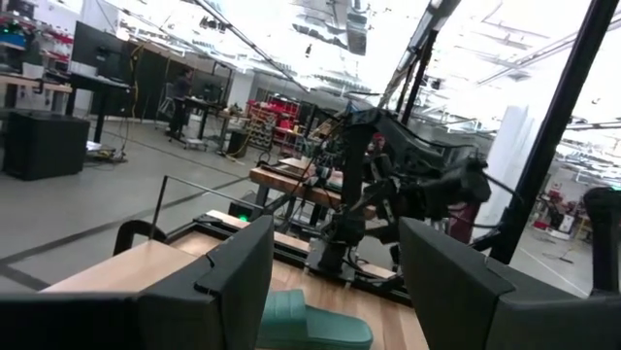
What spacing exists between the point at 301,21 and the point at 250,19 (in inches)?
33.58

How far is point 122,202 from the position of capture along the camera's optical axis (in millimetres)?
2880

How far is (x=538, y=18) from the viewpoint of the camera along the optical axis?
11.916 feet

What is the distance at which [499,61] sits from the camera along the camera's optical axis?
4.403 metres

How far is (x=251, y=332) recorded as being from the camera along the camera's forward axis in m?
0.079

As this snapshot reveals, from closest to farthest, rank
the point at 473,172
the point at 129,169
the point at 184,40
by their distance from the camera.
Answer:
1. the point at 473,172
2. the point at 129,169
3. the point at 184,40

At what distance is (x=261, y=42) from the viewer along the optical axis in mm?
5198

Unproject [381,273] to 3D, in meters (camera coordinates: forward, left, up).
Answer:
(0.802, -0.177, -0.246)

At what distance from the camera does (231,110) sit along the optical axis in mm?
5409

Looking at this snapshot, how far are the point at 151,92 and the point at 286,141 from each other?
2.372 m

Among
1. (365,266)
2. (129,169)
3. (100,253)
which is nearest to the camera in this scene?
(365,266)

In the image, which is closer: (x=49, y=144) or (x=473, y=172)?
(x=473, y=172)

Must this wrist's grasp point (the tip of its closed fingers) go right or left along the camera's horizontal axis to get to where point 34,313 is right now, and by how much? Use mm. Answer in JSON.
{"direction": "left", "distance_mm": 40}

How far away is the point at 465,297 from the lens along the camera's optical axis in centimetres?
6.7

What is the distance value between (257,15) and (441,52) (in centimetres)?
294.9

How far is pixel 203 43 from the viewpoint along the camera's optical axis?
5291 millimetres

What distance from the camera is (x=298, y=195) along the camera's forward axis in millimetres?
1856

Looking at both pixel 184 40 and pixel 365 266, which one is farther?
pixel 184 40

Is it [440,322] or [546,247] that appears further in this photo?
[546,247]

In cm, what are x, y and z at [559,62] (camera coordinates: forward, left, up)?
(405.7, -322.4, 149.6)

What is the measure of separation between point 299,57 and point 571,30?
11.769 feet

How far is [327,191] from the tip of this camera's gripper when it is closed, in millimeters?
1746

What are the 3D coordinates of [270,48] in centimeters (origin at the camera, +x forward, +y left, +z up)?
(519.6, 70.3, 214.0)

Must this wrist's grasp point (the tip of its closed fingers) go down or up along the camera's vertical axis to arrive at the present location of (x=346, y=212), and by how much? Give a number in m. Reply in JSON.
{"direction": "down", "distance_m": 0.063}

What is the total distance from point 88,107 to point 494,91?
5.521 metres

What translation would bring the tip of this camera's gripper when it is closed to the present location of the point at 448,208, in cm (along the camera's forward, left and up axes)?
(39.4, -20.9, -3.1)

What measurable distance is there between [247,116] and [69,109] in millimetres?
2488
